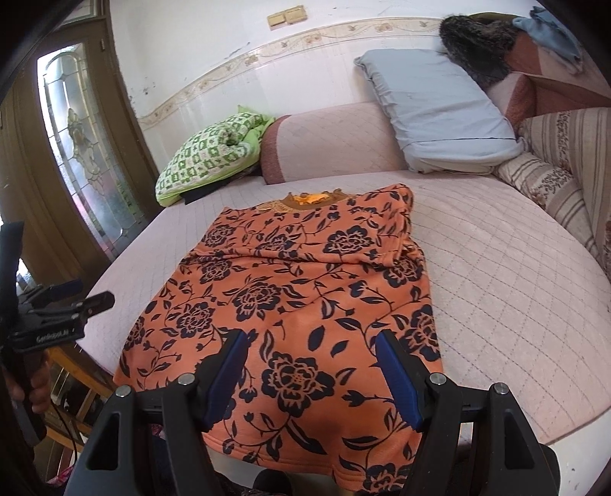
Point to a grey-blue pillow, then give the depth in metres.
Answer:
(432, 114), 0.446 metres

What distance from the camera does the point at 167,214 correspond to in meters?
0.84

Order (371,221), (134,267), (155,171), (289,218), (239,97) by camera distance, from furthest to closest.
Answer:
(155,171)
(239,97)
(134,267)
(289,218)
(371,221)

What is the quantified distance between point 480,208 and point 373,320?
35.2cm

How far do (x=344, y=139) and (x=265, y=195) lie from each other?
0.30 meters

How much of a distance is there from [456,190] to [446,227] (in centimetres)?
16.6

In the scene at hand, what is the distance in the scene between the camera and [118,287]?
1.650 feet

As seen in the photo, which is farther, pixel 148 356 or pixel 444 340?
pixel 148 356

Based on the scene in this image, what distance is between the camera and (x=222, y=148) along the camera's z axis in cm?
64.4

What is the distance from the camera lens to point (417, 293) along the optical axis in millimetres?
264

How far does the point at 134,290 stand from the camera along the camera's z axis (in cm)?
45.4

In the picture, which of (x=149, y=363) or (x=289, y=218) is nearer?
(x=149, y=363)

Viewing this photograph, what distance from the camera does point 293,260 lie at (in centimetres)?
38.3

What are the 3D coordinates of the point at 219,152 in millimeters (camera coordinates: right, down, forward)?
(-291, -371, 648)

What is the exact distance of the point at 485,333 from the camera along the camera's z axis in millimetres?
203

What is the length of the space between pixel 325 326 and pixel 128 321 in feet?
1.34

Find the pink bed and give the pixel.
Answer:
(497, 274)

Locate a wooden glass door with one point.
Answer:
[84,152]

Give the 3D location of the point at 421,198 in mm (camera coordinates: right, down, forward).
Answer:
(243, -153, 454)

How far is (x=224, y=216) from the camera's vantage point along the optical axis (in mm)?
559
